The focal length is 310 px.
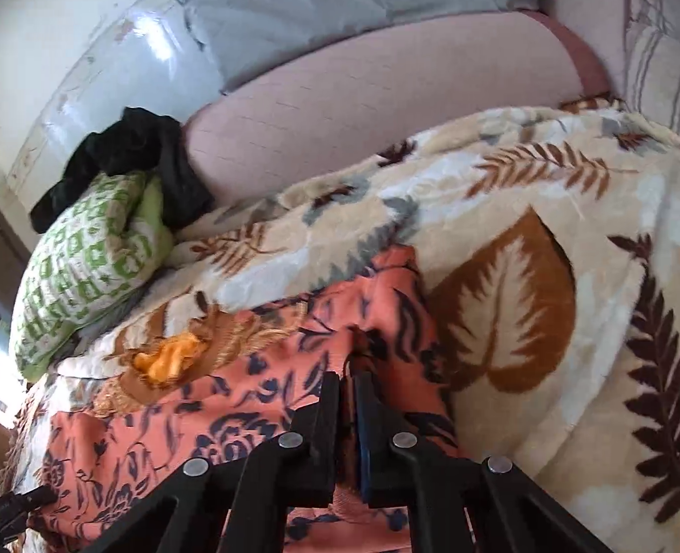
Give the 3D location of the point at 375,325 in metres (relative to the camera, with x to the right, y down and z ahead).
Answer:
(0.020, 0.027, 0.168)

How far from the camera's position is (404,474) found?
0.209 feet

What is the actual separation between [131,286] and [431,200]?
1.339ft

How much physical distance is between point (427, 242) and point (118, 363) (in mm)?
367

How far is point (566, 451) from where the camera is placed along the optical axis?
0.104 metres

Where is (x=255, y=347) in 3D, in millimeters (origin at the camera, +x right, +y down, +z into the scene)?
(-66, 55, 230)

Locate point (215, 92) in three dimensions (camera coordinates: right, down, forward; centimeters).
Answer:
(-27.9, -42.1, 56.7)

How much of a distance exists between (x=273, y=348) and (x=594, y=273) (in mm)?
242

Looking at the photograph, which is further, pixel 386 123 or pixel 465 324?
pixel 386 123

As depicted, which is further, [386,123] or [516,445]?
[386,123]

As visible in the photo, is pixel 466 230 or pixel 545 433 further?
pixel 466 230

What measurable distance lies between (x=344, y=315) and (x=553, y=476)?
161 mm

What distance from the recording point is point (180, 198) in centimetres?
41.4

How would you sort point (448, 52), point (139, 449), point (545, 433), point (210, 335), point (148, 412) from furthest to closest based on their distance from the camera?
point (448, 52)
point (210, 335)
point (148, 412)
point (139, 449)
point (545, 433)

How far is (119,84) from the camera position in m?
0.511

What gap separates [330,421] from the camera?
0.276 ft

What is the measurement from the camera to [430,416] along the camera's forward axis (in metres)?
0.123

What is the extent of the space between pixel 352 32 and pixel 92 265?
0.532 metres

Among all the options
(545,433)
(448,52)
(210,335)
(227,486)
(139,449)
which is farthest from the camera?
(448,52)

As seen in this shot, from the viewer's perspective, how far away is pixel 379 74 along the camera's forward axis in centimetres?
34.8

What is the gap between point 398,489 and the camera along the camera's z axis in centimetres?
5.9

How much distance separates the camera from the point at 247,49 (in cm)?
40.5

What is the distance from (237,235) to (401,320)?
31.1 cm
